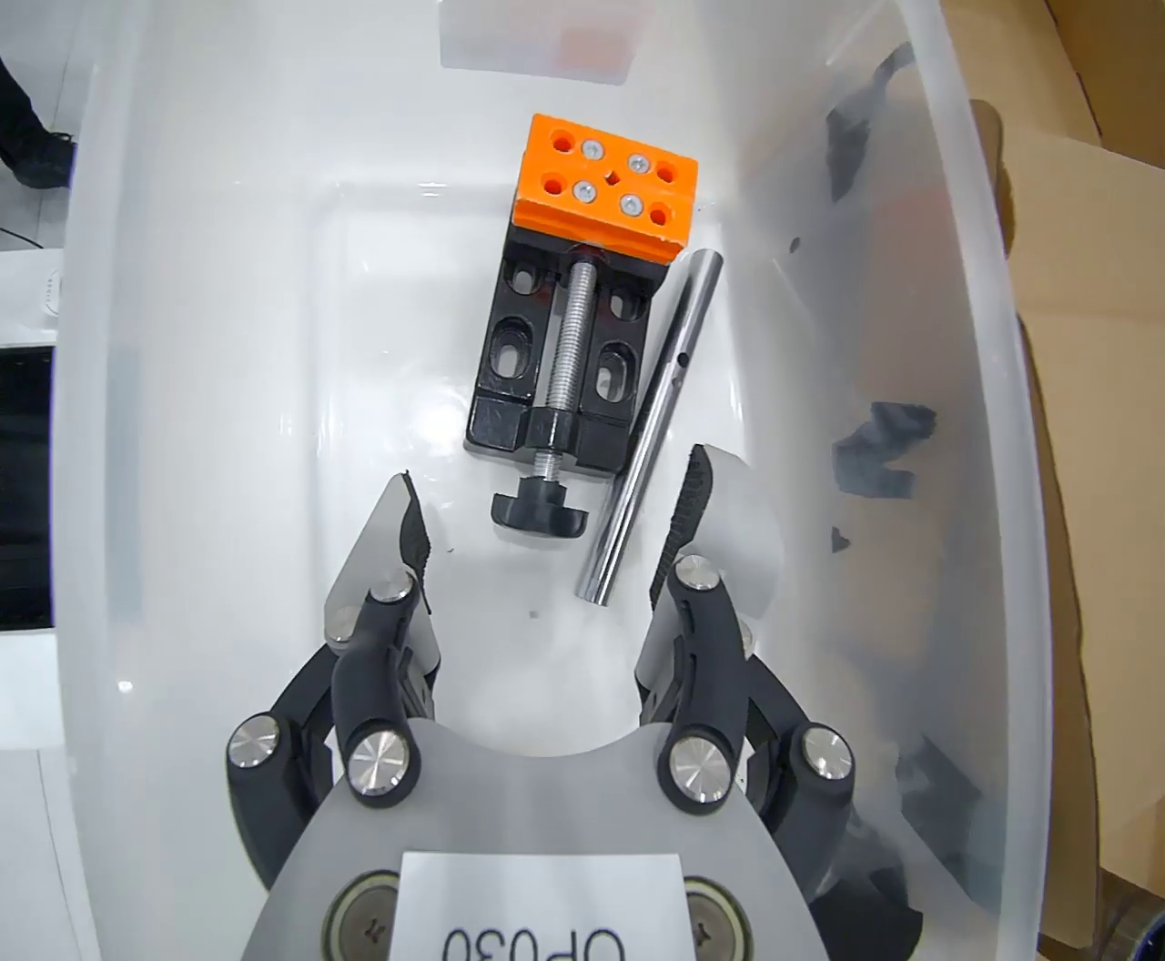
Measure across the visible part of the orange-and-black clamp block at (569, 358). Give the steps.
Physical size ≈ 12.8 cm
Edge pixels: (531, 532), (619, 136)
Size in the image = √((619 − 531)² + (532 − 136)²) = 406 px
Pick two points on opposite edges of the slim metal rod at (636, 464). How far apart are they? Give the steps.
Physical size ≈ 15.1 cm
Edge pixels: (589, 602), (711, 250)
Size in the image = √((711 − 589)² + (602 − 250)²) = 373 px
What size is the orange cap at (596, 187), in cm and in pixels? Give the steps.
Physical size ≈ 5.5 cm
Edge pixels: (520, 167), (691, 213)
Size in the image = √((691 − 520)² + (213 − 167)²) = 177 px
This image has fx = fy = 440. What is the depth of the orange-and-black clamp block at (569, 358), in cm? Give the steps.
Distance = focal length × physical size ÷ size in the image = 440 × 12.8 ÷ 406 = 13.9 cm
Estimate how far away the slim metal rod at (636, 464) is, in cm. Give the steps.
Distance = focal length × physical size ÷ size in the image = 440 × 15.1 ÷ 373 = 17.8 cm
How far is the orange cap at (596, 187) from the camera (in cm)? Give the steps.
Distance = focal length × physical size ÷ size in the image = 440 × 5.5 ÷ 177 = 13.7 cm
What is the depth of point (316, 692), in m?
0.079
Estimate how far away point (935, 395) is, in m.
0.106
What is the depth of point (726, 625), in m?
0.078
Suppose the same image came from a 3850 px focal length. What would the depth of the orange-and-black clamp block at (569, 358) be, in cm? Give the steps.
Distance = focal length × physical size ÷ size in the image = 3850 × 12.8 ÷ 406 = 121.4 cm
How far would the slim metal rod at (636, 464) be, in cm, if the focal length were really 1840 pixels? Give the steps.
Distance = focal length × physical size ÷ size in the image = 1840 × 15.1 ÷ 373 = 74.5 cm
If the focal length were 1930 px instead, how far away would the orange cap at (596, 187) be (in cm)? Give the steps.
Distance = focal length × physical size ÷ size in the image = 1930 × 5.5 ÷ 177 = 60.0 cm
